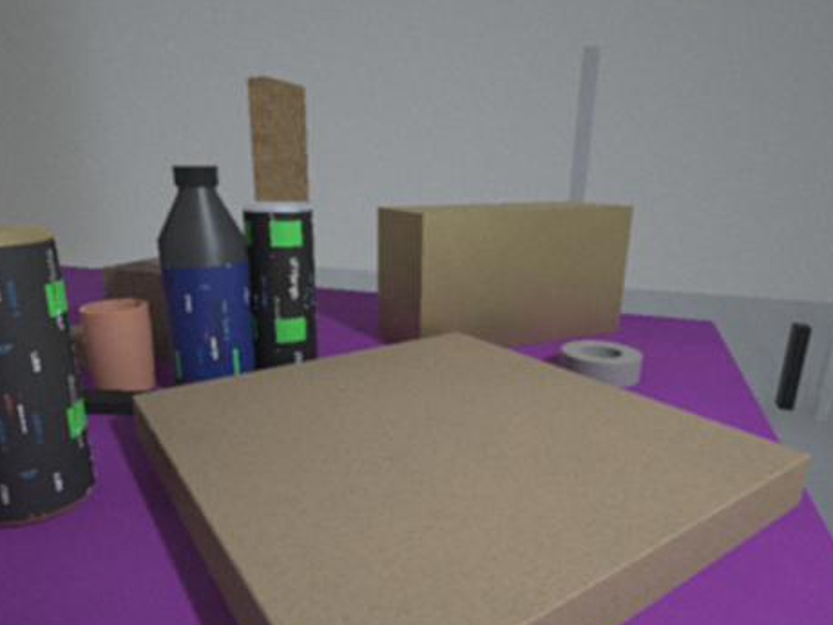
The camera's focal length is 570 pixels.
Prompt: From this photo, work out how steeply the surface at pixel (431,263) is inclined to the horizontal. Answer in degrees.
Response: About 90°

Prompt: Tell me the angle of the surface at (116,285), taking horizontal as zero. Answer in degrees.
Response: About 90°

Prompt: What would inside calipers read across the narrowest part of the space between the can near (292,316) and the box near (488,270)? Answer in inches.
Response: About 3 in

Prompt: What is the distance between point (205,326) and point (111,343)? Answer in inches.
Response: About 3 in

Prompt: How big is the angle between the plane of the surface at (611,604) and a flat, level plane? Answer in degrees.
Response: About 90°

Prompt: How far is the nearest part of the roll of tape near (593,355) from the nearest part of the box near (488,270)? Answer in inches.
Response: About 2 in

